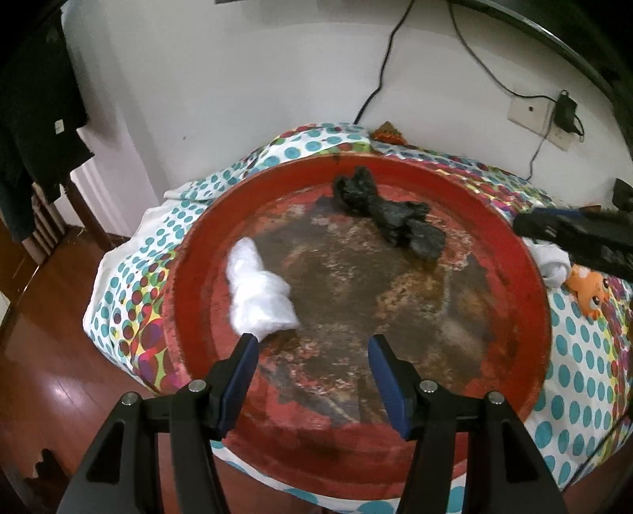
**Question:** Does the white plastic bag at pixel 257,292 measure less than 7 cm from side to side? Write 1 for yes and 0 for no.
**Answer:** 1

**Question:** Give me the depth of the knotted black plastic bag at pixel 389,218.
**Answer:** approx. 21.0 cm

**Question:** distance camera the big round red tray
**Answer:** approx. 18.5 cm

